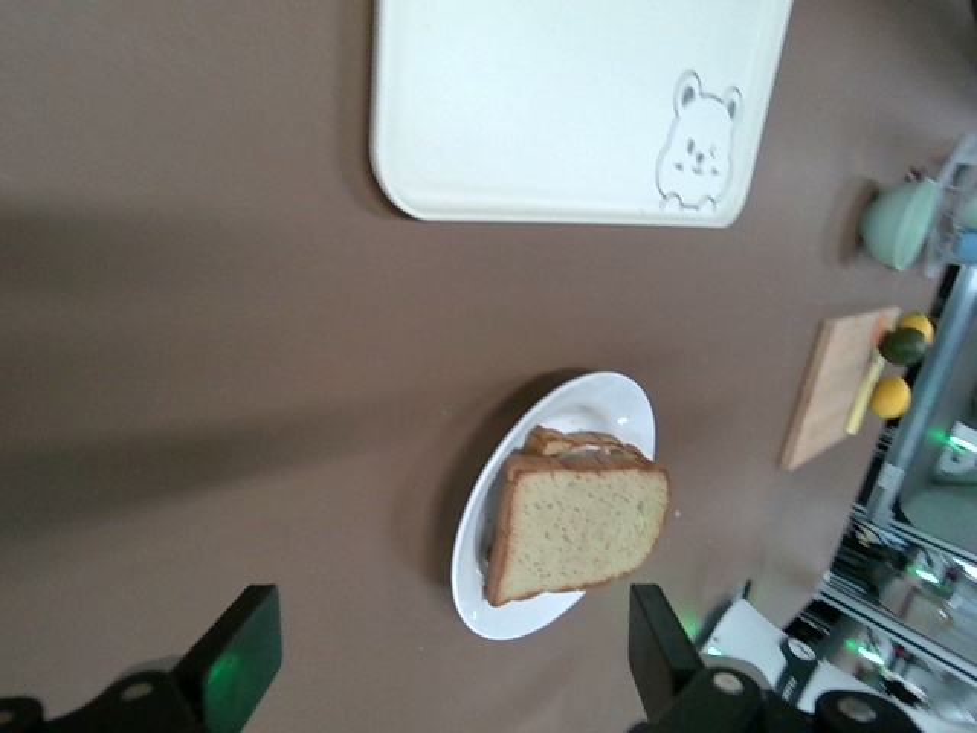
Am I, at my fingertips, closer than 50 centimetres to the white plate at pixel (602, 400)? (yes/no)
Yes

